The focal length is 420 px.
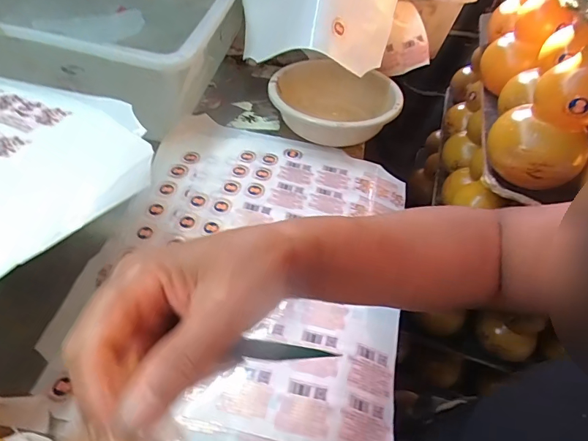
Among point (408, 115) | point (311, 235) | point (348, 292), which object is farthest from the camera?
point (408, 115)

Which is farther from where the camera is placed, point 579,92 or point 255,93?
point 255,93

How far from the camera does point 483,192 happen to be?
531 mm

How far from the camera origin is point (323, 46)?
0.526 m

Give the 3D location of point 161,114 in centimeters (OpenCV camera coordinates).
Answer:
(-17.6, -14.1, 55.2)

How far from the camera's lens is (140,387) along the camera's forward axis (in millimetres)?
164

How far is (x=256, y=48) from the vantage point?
0.727 meters

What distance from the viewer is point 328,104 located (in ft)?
2.175

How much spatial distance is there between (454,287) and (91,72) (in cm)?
45.8

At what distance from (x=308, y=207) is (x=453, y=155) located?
35.3 cm

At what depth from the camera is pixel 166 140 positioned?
56.5 cm

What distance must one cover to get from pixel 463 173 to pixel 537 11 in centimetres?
23.9

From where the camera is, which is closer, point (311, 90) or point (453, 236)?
point (453, 236)

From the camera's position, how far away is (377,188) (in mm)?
564

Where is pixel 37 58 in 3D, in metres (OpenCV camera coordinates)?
(-0.300, -0.189, 0.489)

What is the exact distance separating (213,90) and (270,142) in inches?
7.25

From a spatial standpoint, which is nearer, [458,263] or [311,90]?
[458,263]

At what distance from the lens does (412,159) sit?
1518 mm

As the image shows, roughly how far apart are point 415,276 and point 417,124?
1190 mm

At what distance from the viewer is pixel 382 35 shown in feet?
2.040

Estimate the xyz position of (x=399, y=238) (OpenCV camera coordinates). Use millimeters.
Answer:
(74, 13, 293)

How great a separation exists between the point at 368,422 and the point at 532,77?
0.455 metres

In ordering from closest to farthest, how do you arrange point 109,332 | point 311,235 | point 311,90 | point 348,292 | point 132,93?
point 109,332 < point 311,235 < point 348,292 < point 132,93 < point 311,90
